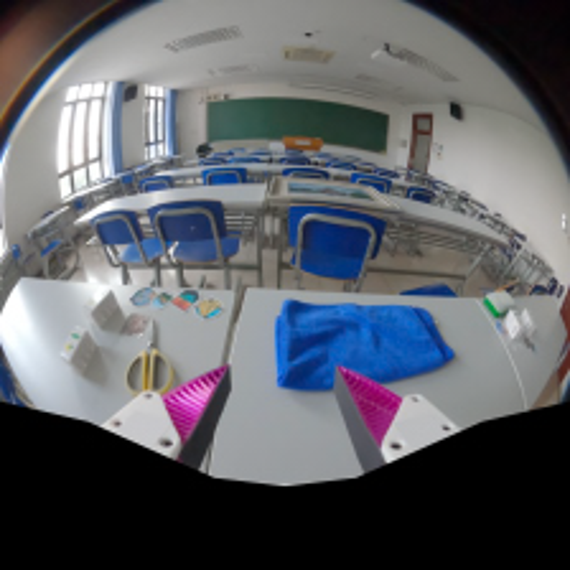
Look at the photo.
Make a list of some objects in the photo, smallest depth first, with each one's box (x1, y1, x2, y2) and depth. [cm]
yellow handled scissors: [127, 318, 173, 394], 27.6 cm
blue towel: [275, 300, 455, 389], 31.5 cm
colorful sticker: [193, 298, 224, 321], 38.4 cm
blue chair: [288, 206, 387, 290], 85.9 cm
blue chair: [92, 211, 163, 288], 89.8 cm
blue chair: [148, 201, 239, 288], 92.9 cm
blue chair: [400, 282, 458, 298], 100.1 cm
blue chair: [137, 176, 173, 193], 152.3 cm
blue chair: [201, 168, 247, 186], 164.3 cm
blue chair: [351, 173, 392, 193], 167.3 cm
blue chair: [407, 186, 435, 204], 167.7 cm
brown door: [407, 115, 433, 173], 422.9 cm
green chalkboard: [209, 97, 389, 153], 512.5 cm

